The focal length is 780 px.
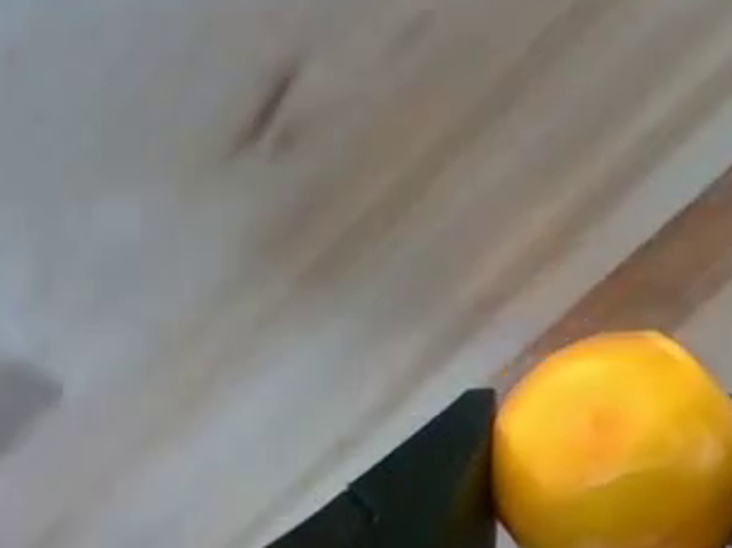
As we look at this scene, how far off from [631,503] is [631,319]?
48mm

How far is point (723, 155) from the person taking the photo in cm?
10.6

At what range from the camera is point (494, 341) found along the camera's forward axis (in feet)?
0.395

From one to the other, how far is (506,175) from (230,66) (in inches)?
1.48

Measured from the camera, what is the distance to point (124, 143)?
0.104 m

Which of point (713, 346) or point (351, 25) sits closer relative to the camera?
point (351, 25)

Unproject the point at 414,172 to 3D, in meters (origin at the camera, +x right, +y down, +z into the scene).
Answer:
(0.007, -0.014, 0.107)

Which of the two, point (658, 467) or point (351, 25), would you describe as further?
point (351, 25)

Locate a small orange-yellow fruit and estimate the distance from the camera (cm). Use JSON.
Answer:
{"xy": [622, 469], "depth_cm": 7.8}

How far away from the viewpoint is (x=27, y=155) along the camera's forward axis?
0.345 feet

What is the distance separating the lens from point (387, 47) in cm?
9.9

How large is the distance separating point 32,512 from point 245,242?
5.8cm

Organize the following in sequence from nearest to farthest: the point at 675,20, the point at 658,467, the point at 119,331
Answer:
the point at 658,467 → the point at 675,20 → the point at 119,331

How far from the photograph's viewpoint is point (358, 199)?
4.28 inches

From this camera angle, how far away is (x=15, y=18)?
0.097 m

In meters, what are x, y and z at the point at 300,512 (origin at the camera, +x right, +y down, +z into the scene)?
(-0.010, 0.041, 0.136)

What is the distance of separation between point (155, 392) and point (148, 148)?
38mm

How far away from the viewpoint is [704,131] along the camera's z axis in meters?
0.104
